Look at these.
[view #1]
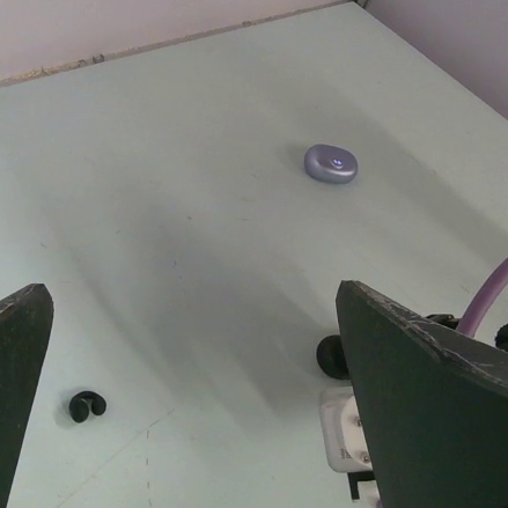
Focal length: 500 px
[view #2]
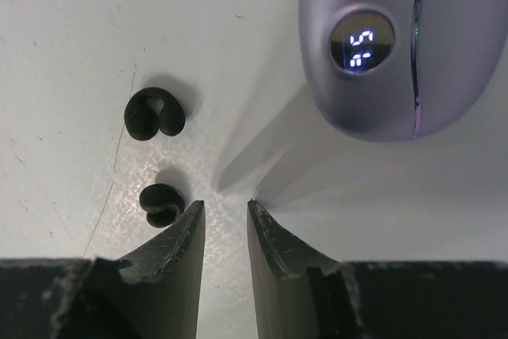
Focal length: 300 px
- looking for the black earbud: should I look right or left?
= left
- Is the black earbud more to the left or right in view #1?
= left
